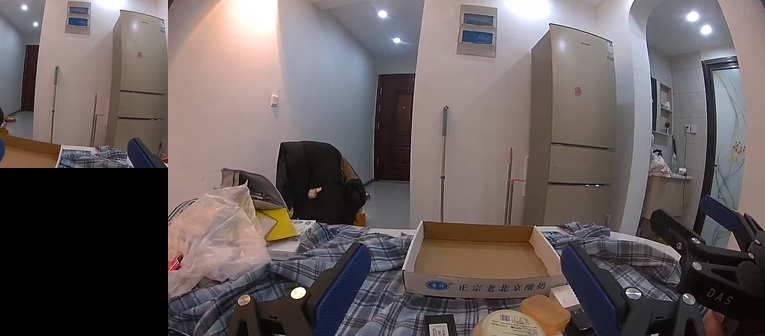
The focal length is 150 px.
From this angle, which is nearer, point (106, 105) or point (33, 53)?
point (106, 105)

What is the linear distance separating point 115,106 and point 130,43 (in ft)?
2.12

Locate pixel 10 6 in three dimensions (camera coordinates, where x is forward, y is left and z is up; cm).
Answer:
(236.9, 140.8, 160.4)

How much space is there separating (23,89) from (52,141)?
3.11 metres

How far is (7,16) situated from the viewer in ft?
9.06

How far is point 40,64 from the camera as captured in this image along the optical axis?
1.78m

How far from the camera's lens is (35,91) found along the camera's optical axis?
1.76m

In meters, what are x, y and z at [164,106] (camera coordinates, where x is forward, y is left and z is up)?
(1.316, -0.834, -0.211)

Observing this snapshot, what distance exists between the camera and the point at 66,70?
1.79 meters

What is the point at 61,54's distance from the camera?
5.891 ft

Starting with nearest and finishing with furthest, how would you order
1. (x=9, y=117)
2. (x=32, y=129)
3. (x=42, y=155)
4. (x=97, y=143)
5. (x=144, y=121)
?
(x=42, y=155), (x=144, y=121), (x=97, y=143), (x=32, y=129), (x=9, y=117)

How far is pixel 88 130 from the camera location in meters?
1.75

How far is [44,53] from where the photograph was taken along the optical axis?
5.876 ft

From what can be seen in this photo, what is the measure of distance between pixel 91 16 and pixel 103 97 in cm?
108.5

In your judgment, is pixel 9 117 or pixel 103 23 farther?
pixel 9 117

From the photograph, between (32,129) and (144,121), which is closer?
(144,121)

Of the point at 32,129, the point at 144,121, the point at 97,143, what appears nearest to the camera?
the point at 144,121

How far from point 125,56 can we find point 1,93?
2.96m

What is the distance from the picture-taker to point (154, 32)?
132.6cm

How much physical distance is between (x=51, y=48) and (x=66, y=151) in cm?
153.9

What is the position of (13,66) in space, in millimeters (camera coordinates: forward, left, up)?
(3681, 1918, 528)

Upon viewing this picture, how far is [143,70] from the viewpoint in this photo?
4.313ft

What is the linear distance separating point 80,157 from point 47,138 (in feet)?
4.86
